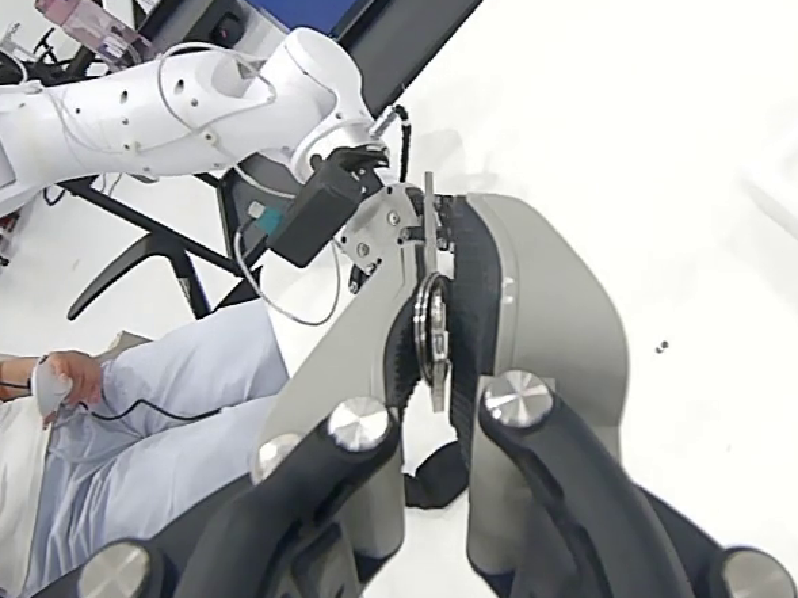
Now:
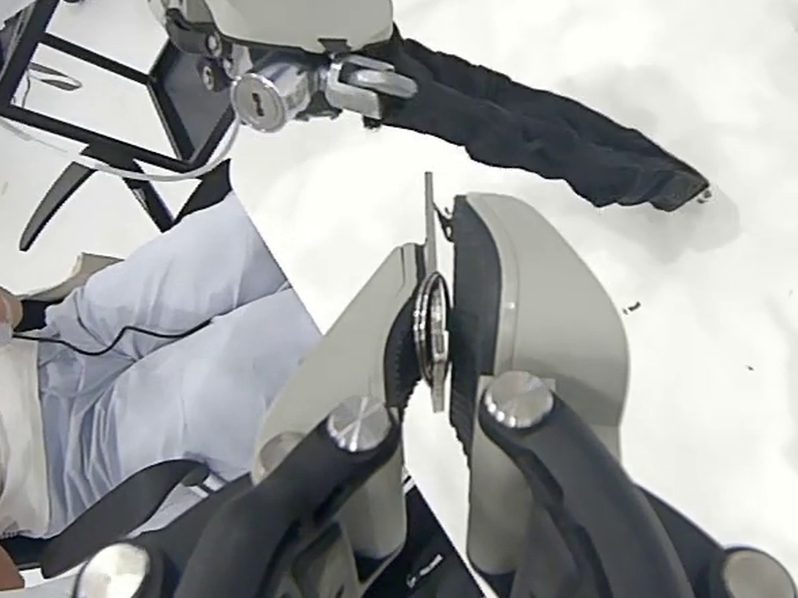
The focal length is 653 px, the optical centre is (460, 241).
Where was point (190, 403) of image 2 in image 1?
[181, 485]
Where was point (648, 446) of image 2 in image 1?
hidden
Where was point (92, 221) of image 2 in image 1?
[138, 305]
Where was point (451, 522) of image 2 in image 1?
out of view
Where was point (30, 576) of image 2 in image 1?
out of view
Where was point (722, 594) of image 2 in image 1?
on the gripper
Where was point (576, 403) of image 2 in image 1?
on the gripper
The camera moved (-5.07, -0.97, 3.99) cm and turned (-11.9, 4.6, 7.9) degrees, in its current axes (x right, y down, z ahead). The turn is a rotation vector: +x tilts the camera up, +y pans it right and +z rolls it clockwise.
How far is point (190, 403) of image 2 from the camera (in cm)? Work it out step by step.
Match in image 1: (181, 485)
Lens distortion: small
Without the rotation = (181, 485) rotated by (11.9, -4.6, -7.9) degrees = (162, 384)
Shift in x = 162 - 190 = -28 px
Pixels from centre = 162 - 460 = -298 px
Depth = (focal length · move right - pixels from centre · move ahead) / shift = (653 · (-5.07) - (-298) · 3.99) / (-28) = (-3310.71 - (-1189.02)) / (-28) = -2121.69 / (-28) = 75.8 cm
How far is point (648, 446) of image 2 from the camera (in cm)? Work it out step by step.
Match in image 1: hidden, so can't triangulate
Estimated depth ≈ 39.5 cm
